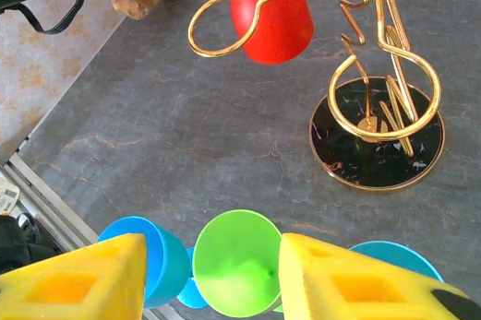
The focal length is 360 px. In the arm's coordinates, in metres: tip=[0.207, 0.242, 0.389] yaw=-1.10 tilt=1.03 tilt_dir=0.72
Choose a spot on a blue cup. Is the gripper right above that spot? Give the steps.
Blue cup: pixel (168, 263)
Where the gripper would land: (342, 306)
Error right in the picture ≈ -0.132 m
Error up in the picture ≈ 0.031 m
Picture right, in the arm's axes = (cos(yaw), sin(yaw)) = (cos(-1.10), sin(-1.10)) = (0.454, -0.891)
Picture up, in the arm's axes = (-sin(yaw), cos(yaw)) = (0.891, 0.454)
Move = error right · picture right + error up · picture up = -0.132 · (0.454, -0.891) + 0.031 · (0.891, 0.454) = (-0.032, 0.132) m
Target = tip + move = (0.207, 0.242) + (-0.032, 0.132) = (0.175, 0.374) m
Distance to move = √((-0.032)² + 0.132²) = 0.136 m
Lined up (within 0.02 m)? 0.136 ≥ 0.02, so no
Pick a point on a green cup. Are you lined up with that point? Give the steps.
Green cup: pixel (238, 244)
Where the gripper would land: (342, 306)
Error right in the picture ≈ -0.080 m
Error up in the picture ≈ 0.052 m
Picture right, in the arm's axes = (cos(yaw), sin(yaw)) = (cos(-1.10), sin(-1.10)) = (0.454, -0.891)
Picture up, in the arm's axes = (-sin(yaw), cos(yaw)) = (0.891, 0.454)
Move = error right · picture right + error up · picture up = -0.080 · (0.454, -0.891) + 0.052 · (0.891, 0.454) = (0.010, 0.095) m
Target = tip + move = (0.207, 0.242) + (0.010, 0.095) = (0.217, 0.337) m
Distance to move = √(0.010² + 0.095²) = 0.096 m
Lined up (within 0.02 m)? 0.096 ≥ 0.02, so no
